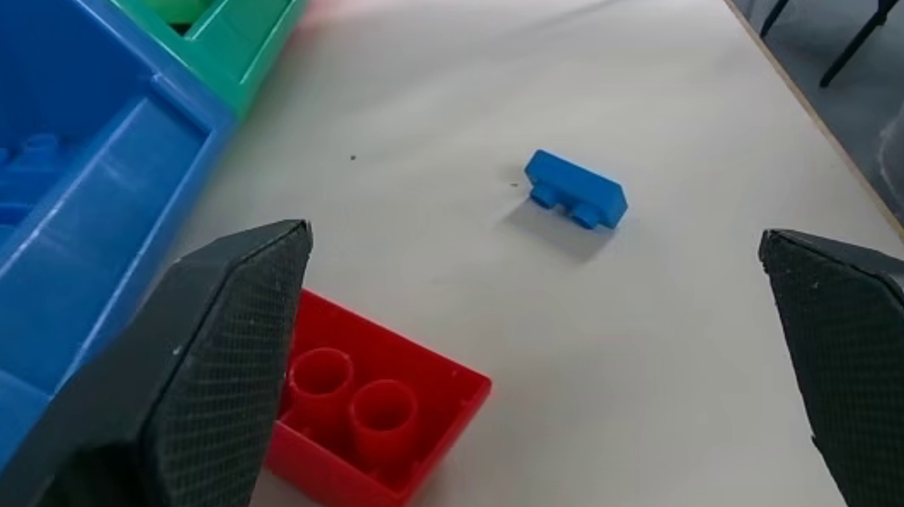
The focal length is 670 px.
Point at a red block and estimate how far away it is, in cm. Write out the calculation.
Position in the image: (363, 465)
Edges: (317, 501), (398, 336)
Size in the image = sqrt((398 - 317)**2 + (501 - 336)**2) = 184 px
Actual size ~ 3.5 cm
Distance = focal length * actual size / size in the image = 670 * 3.5 / 184 = 12.7 cm
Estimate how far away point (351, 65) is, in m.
0.299
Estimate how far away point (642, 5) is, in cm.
37.6
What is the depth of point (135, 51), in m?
0.180
